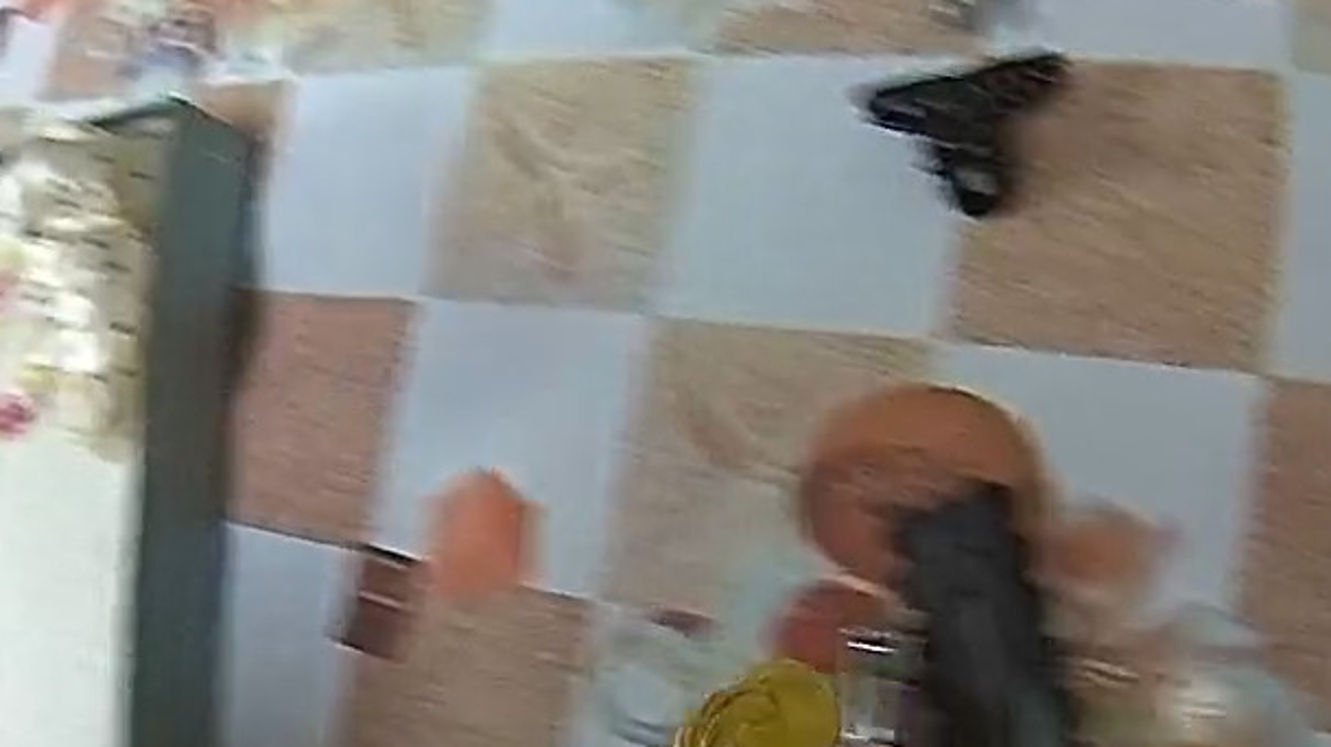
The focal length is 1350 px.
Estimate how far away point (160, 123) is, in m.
0.341
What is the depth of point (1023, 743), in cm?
24.0
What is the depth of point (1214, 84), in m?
0.248
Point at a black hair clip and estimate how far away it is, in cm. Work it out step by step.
Location: (962, 116)
Opposite edges: (961, 74), (992, 212)
Size in pixels = √((992 - 961)² + (212 - 74)²) = 141 px
Real size ≈ 2.9 cm
Distance from the camera = focal length · real size / size in pixels = 1350 · 2.9 / 141 = 27.8 cm
